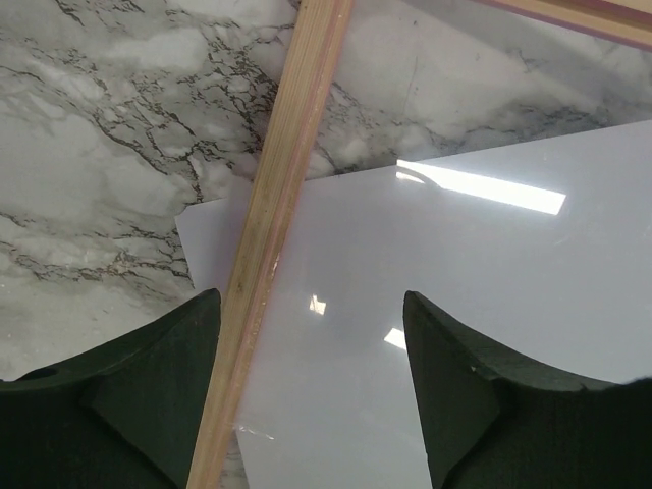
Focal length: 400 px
Distance from camera: which is greater, the spot at pixel (428, 87) or the spot at pixel (102, 443)? Answer: The spot at pixel (428, 87)
how much farther is the spot at pixel (88, 17) compared to the spot at pixel (100, 358) Answer: Roughly 82 mm
Quick check: how far is the spot at pixel (428, 87) from the spot at pixel (102, 443)? Answer: Roughly 220 mm
What depth does the camera see the spot at pixel (4, 191) at? Answer: Roughly 174 mm
From the camera's point of view, which is nearer: the spot at pixel (344, 330) or the spot at pixel (4, 250)? Answer: The spot at pixel (4, 250)
What's the as-the-crow-flies distance from the spot at pixel (344, 330) to the spot at pixel (4, 191)? Answer: Roughly 188 mm
